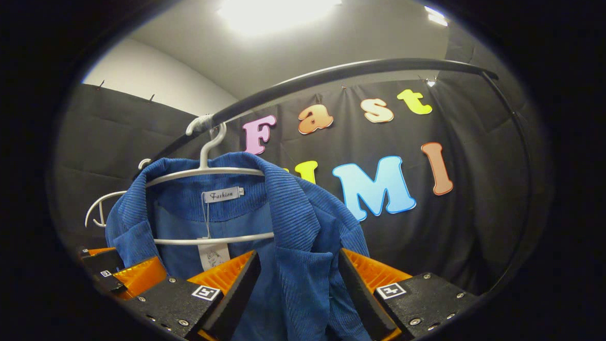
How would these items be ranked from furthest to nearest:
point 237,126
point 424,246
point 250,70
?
1. point 250,70
2. point 237,126
3. point 424,246

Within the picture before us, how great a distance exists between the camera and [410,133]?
71.5 centimetres

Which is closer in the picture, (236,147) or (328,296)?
(328,296)

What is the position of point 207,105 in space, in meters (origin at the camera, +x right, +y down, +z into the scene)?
(-1.359, -1.072, 1.892)

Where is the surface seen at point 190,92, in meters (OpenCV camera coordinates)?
(-1.481, -1.202, 1.570)

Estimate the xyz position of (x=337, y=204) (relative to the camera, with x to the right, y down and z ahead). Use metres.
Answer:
(0.047, 0.053, 0.216)

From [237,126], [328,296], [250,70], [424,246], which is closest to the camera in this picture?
[328,296]

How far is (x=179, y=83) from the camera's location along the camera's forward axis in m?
1.34

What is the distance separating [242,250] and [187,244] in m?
0.07

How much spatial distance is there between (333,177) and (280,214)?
0.65 metres

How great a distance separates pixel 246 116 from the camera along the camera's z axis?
1202 mm

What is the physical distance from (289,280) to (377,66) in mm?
280

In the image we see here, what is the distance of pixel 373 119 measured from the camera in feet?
2.73

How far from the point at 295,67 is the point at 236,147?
5.557ft

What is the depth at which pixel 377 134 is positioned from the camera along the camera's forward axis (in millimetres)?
786

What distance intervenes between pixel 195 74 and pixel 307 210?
2.54 m

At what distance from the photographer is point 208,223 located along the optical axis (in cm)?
17.5

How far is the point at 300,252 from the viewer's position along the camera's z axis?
15.2 cm

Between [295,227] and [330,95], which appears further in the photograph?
[330,95]

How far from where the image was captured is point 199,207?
0.18 meters

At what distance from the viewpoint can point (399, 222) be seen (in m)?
0.58

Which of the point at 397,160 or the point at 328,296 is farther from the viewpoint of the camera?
the point at 397,160

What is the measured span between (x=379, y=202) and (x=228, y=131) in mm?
1198
